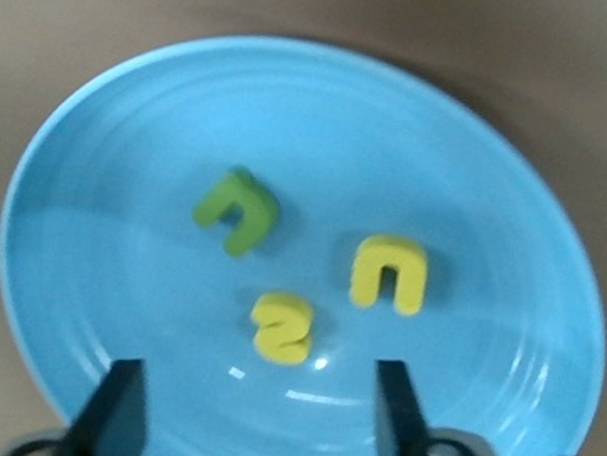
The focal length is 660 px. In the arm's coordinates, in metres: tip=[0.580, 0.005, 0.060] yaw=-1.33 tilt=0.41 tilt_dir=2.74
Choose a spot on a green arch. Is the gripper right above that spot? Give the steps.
Green arch: pixel (238, 206)
Going straight down, the gripper lands at: (313, 261)
Gap right in the image ≈ -0.024 m
Gap up in the image ≈ 0.018 m
Image right, in the arm's axes = (cos(yaw), sin(yaw)) = (cos(-1.33), sin(-1.33)) = (0.238, -0.971)
Image up, in the arm's axes = (-sin(yaw), cos(yaw)) = (0.971, 0.238)
Move = gap right × image right + gap up × image up = -0.024 × (0.238, -0.971) + 0.018 × (0.971, 0.238) = (0.012, 0.028) m
New position = tip + move = (0.580, 0.005) + (0.012, 0.028) = (0.592, 0.033) m
Distance to move = √(0.012² + 0.028²) = 0.030 m
Lined up (within 0.02 m)? 0.030 ≥ 0.02, so no
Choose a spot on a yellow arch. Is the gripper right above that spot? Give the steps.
Yellow arch: pixel (392, 249)
Going straight down, the gripper lands at: (313, 261)
Gap right in the image ≈ 0.026 m
Gap up in the image ≈ 0.011 m
Image right, in the arm's axes = (cos(yaw), sin(yaw)) = (cos(-1.33), sin(-1.33)) = (0.238, -0.971)
Image up, in the arm's axes = (-sin(yaw), cos(yaw)) = (0.971, 0.238)
Move = gap right × image right + gap up × image up = 0.026 × (0.238, -0.971) + 0.011 × (0.971, 0.238) = (0.017, -0.023) m
New position = tip + move = (0.580, 0.005) + (0.017, -0.023) = (0.597, -0.018) m
Distance to move = √(0.017² + (-0.023)²) = 0.029 m
Lined up (within 0.02 m)? 0.029 ≥ 0.02, so no
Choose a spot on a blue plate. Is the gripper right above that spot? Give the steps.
Blue plate: pixel (93, 171)
Going straight down, the gripper lands at: (313, 261)
Gap right in the image ≈ -0.072 m
Gap up in the image ≈ 0.029 m
Image right, in the arm's axes = (cos(yaw), sin(yaw)) = (cos(-1.33), sin(-1.33)) = (0.238, -0.971)
Image up, in the arm's axes = (-sin(yaw), cos(yaw)) = (0.971, 0.238)
Move = gap right × image right + gap up × image up = -0.072 × (0.238, -0.971) + 0.029 × (0.971, 0.238) = (0.011, 0.077) m
New position = tip + move = (0.580, 0.005) + (0.011, 0.077) = (0.591, 0.082) m
Distance to move = √(0.011² + 0.077²) = 0.078 m
Lined up (within 0.02 m)? 0.078 ≥ 0.02, so no
